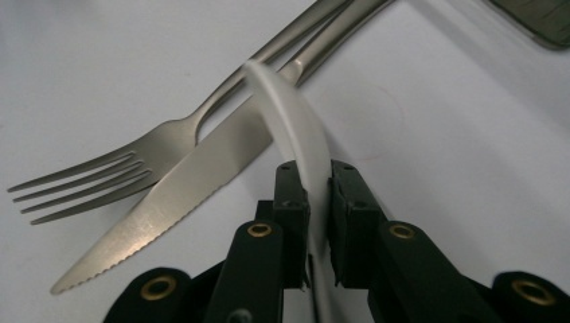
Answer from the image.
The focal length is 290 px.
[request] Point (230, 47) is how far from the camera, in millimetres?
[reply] 145 mm
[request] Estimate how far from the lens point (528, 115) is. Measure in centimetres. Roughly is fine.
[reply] 12 cm
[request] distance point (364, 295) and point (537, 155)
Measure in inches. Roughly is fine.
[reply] 4 in
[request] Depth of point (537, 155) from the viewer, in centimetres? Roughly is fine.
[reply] 11 cm
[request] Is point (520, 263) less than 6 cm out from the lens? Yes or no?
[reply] no
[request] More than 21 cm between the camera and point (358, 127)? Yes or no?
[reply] no
